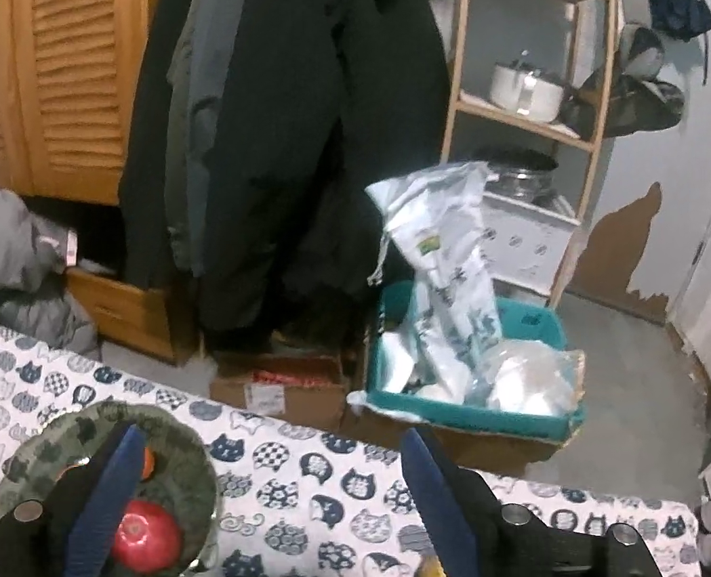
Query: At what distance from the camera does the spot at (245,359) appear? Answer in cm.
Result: approx. 88.8 cm
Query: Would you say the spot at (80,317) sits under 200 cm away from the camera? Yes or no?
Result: yes
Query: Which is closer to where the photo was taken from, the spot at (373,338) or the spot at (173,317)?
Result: the spot at (373,338)
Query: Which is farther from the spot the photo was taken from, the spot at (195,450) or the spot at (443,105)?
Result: the spot at (443,105)
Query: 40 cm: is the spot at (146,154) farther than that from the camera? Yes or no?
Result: yes
